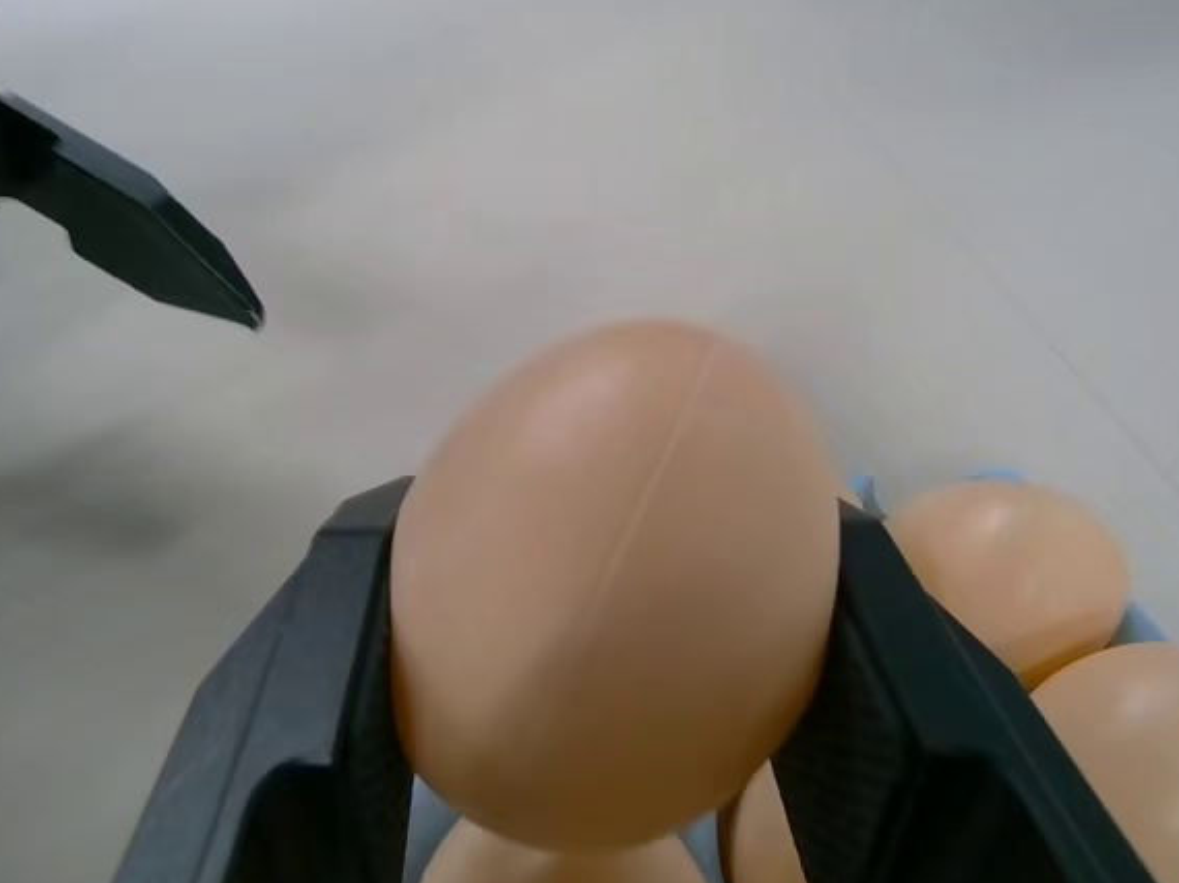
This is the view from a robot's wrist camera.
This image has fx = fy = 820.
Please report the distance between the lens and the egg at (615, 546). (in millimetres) 60
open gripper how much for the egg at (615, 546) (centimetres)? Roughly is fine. 4
